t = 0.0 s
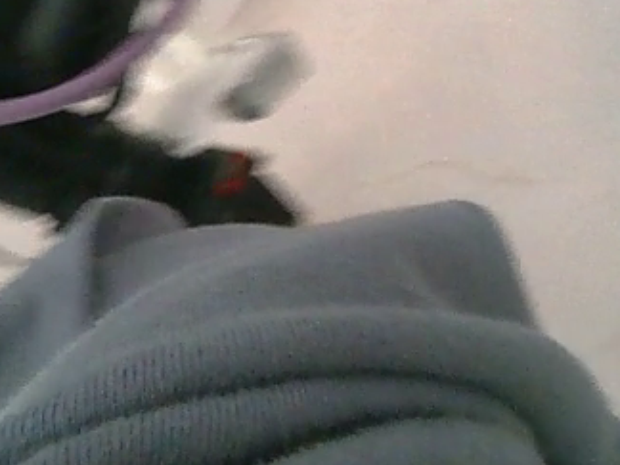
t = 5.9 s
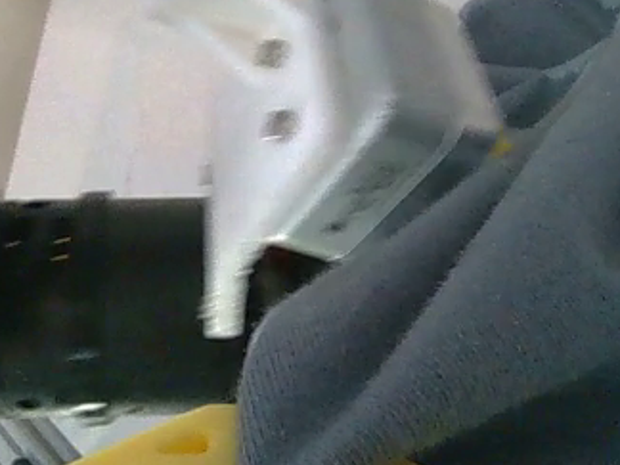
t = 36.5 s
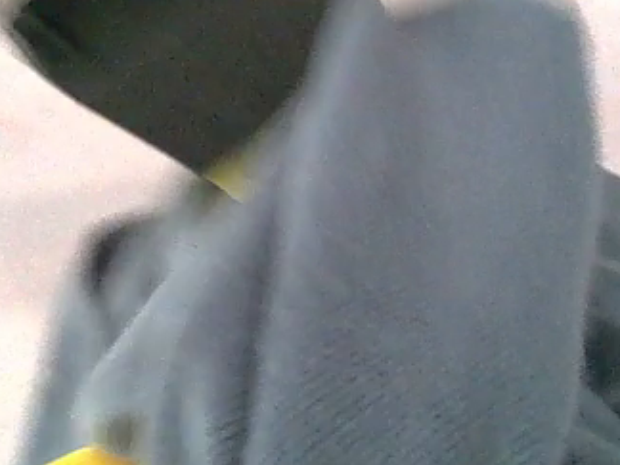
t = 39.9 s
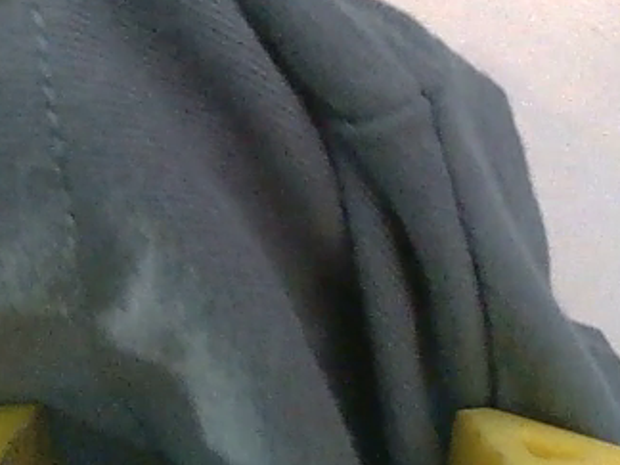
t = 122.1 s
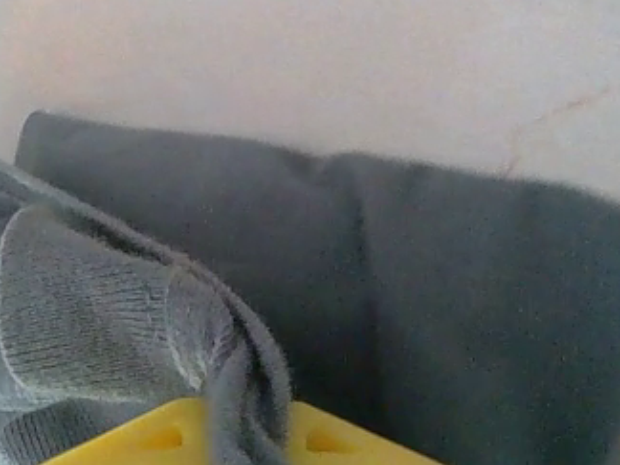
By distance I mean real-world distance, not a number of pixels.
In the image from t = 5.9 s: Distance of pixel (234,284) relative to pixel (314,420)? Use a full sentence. The distance separating pixel (314,420) and pixel (234,284) is roughly 72 mm.
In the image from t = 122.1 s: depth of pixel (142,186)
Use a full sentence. The estimated depth of pixel (142,186) from the camera is 247 mm.
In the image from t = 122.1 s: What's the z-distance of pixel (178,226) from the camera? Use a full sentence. As far as I can tell, pixel (178,226) is 230 mm from the camera.
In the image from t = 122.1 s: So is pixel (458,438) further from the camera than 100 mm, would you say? yes
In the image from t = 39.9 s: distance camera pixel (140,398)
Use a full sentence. The camera depth at pixel (140,398) is 81 mm.
